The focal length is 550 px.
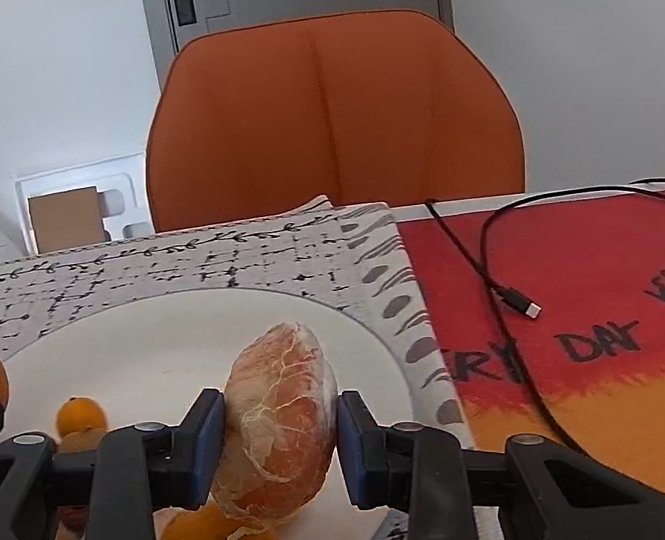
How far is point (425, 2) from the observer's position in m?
1.519

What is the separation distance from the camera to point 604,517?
0.063 m

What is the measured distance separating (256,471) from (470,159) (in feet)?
2.061

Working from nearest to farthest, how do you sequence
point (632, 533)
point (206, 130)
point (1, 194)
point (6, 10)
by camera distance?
point (632, 533)
point (206, 130)
point (6, 10)
point (1, 194)

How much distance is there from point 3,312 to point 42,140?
4.672ft

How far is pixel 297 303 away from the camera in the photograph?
0.889ft

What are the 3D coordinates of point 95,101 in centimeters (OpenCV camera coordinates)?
(-70.7, -51.1, 152.2)

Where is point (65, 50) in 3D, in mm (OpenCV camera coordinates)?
(-786, -663, 1439)

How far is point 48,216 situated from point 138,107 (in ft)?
1.471

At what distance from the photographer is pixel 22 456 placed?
0.249ft

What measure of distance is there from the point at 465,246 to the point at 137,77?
4.649 ft

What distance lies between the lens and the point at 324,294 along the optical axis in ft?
1.135

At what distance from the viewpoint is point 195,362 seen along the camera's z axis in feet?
0.893

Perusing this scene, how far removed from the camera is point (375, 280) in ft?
1.136

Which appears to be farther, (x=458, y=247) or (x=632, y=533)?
(x=458, y=247)

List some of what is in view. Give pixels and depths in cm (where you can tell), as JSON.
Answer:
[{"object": "black cable", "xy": [519, 302]}, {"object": "peeled citrus fruit", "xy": [279, 424], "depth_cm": 12.5}]

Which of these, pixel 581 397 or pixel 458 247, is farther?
pixel 458 247

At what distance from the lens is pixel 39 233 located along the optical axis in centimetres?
160.4
